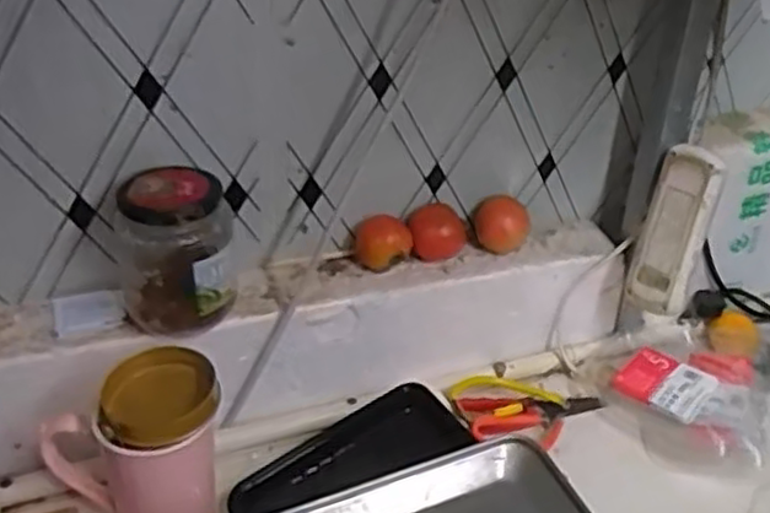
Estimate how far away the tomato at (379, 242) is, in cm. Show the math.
Endpoints: (352, 242), (413, 242)
Actual span ≈ 5.4 cm
Apparent span = 413 - 352 = 61 px
Focal length ≈ 810 px
Depth = focal length * actual span / apparent span = 810 * 5.4 / 61 = 71.7 cm
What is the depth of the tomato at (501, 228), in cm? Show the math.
Endpoints: (501, 194), (501, 255)
Actual span ≈ 5.7 cm
Apparent span = 255 - 194 = 61 px
Depth = focal length * actual span / apparent span = 810 * 5.7 / 61 = 75.7 cm
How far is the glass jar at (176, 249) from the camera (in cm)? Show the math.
Endpoints: (175, 165), (175, 333)
Actual span ≈ 12.9 cm
Apparent span = 333 - 165 = 168 px
Depth = focal length * actual span / apparent span = 810 * 12.9 / 168 = 62.2 cm
